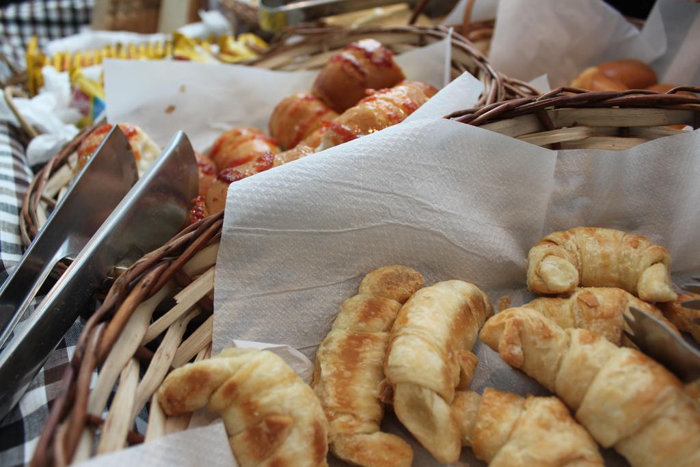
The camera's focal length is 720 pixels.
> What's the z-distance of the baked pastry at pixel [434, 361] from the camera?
approximately 35.6cm
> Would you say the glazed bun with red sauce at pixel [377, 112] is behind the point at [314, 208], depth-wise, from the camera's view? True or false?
true
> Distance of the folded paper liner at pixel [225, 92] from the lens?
approximately 63.2cm
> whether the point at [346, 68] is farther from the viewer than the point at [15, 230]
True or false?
true
